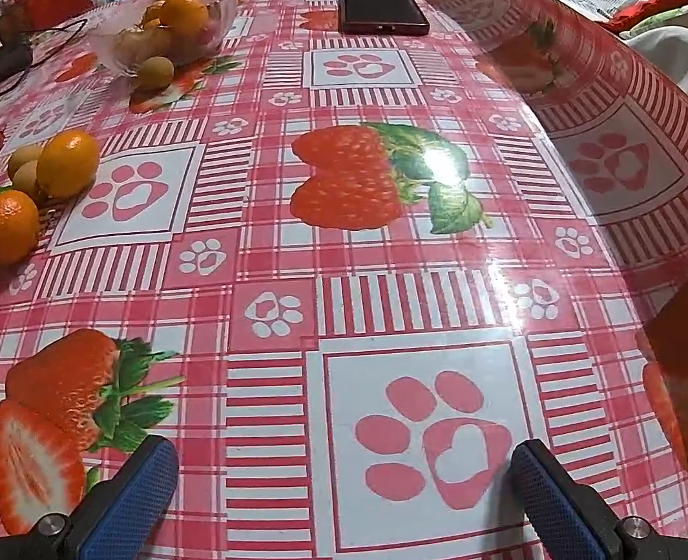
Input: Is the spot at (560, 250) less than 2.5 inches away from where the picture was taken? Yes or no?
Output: No
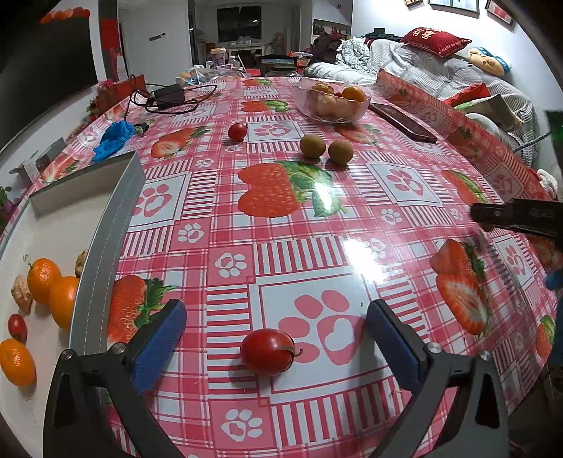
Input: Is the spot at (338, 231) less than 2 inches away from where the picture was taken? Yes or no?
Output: No
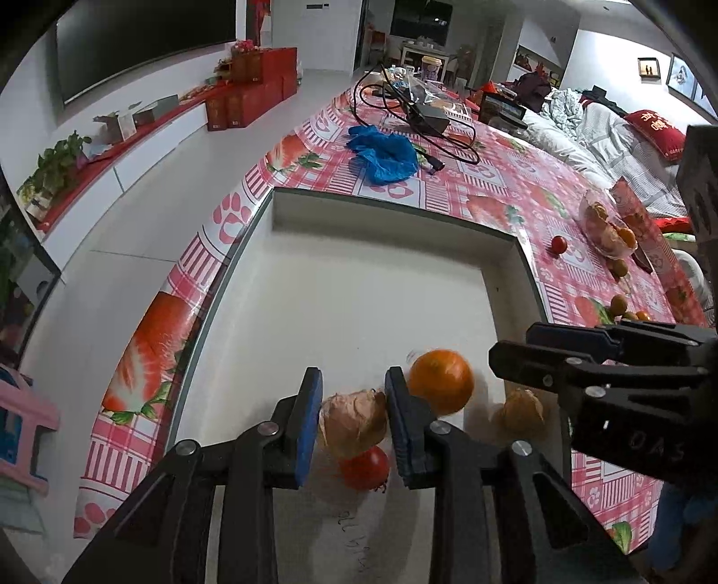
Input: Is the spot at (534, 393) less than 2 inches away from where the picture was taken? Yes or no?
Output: No
